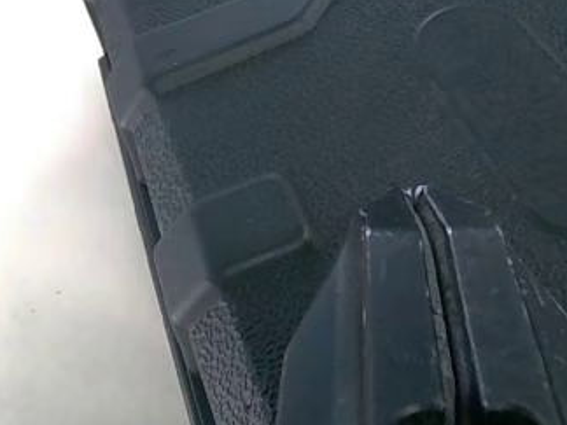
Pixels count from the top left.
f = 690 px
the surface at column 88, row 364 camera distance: 7 in
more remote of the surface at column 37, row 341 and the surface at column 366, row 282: The surface at column 37, row 341
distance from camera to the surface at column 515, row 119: 5 in
